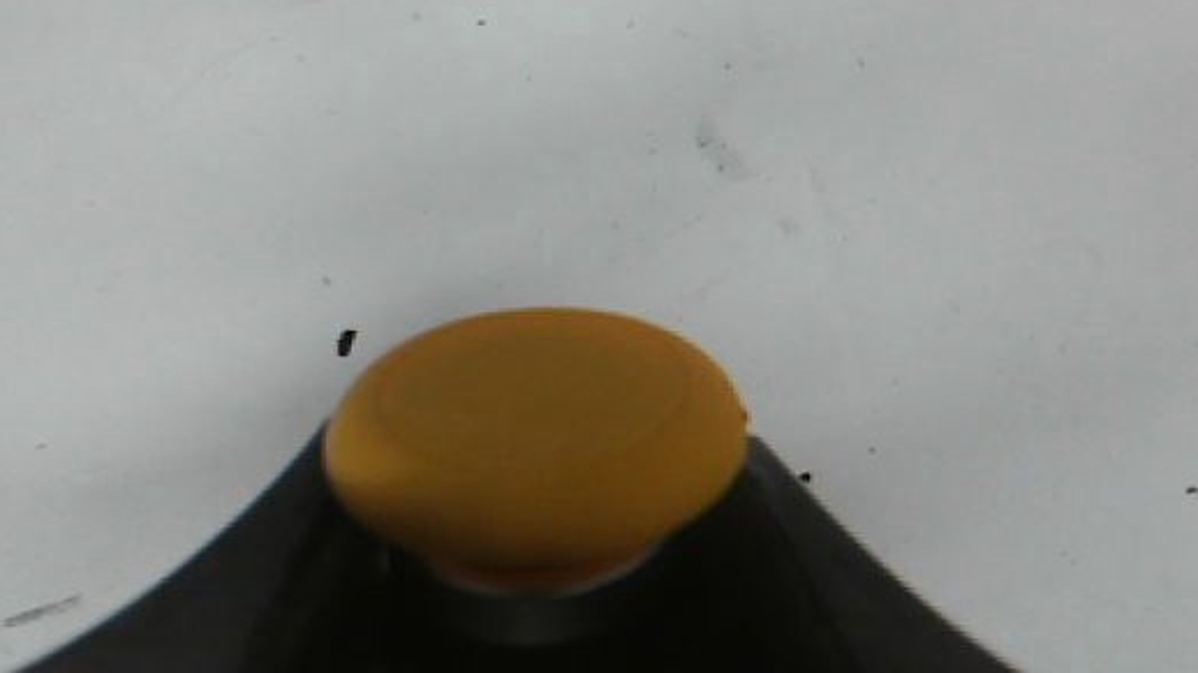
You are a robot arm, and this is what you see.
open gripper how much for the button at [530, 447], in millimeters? 37 millimeters
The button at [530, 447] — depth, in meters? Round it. 0.10 meters
